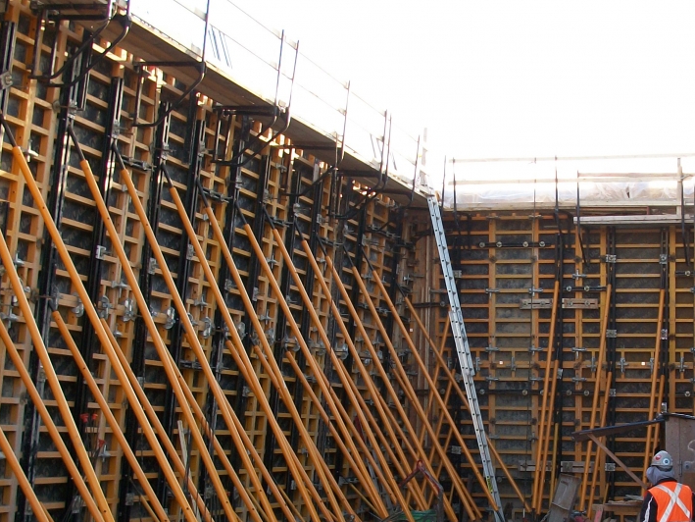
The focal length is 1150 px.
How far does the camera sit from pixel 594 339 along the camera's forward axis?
60.6 feet

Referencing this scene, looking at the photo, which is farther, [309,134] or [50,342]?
[309,134]

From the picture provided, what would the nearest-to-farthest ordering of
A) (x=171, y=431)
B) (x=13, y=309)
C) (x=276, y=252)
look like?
1. (x=13, y=309)
2. (x=171, y=431)
3. (x=276, y=252)

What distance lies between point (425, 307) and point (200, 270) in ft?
20.3

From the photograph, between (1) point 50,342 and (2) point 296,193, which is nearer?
(1) point 50,342

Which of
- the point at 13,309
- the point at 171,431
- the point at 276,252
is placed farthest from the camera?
the point at 276,252

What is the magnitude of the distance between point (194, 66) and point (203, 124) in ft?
3.63

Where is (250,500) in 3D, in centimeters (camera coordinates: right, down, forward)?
(-99, 247, 1194)

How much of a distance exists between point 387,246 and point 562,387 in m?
3.66

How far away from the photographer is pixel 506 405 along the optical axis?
18.8 metres

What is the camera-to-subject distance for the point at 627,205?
18232 mm

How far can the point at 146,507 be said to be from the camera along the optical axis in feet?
41.9

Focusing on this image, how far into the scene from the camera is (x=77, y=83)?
38.5 ft

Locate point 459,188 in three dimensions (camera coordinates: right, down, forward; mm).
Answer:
(1901, -1226, 19491)

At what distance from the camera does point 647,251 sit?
18.3 metres

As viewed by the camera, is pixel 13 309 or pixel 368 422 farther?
pixel 368 422

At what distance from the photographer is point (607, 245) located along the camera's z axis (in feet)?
60.6

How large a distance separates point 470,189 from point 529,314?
2.33m

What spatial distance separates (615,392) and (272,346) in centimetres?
605

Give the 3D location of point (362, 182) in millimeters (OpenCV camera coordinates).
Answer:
(235, -1227, 17970)

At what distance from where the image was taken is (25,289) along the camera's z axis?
11.1 m

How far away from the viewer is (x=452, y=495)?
18.3 metres

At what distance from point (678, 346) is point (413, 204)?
497 cm
